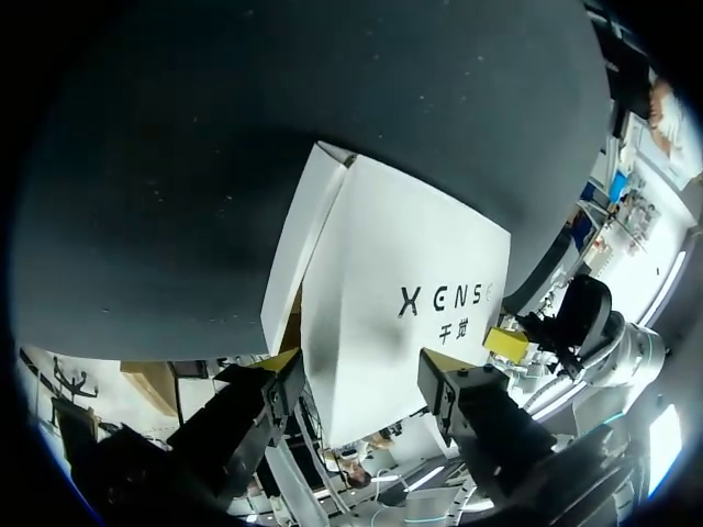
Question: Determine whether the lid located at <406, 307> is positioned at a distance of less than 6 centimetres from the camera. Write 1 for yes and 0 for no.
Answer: 0

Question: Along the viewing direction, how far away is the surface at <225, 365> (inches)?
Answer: 37.9 inches.

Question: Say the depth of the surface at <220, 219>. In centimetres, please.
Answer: 11.1 centimetres.

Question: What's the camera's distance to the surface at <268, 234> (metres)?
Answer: 0.133 metres.

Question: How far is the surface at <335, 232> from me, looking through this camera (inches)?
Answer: 3.7 inches.

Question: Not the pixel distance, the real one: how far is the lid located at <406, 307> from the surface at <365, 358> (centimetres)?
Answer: 3.4 centimetres.

